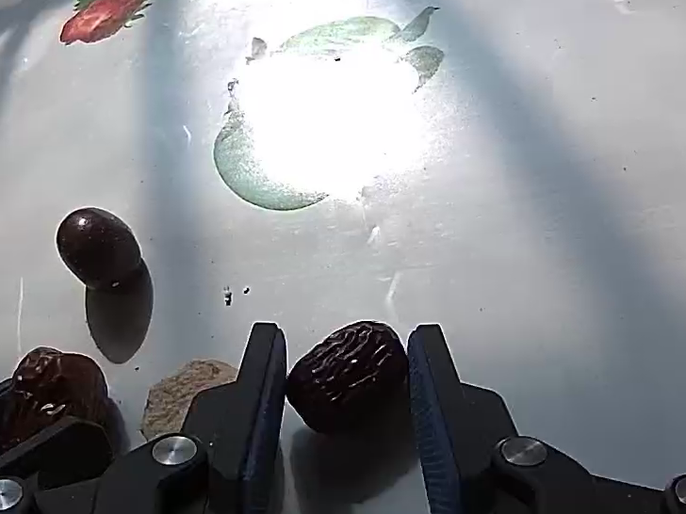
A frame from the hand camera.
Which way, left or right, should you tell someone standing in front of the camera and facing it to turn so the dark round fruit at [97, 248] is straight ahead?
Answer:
right
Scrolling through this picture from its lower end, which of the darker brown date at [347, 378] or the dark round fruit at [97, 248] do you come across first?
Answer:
the darker brown date
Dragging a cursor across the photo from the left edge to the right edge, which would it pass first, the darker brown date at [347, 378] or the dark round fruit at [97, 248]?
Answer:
the dark round fruit
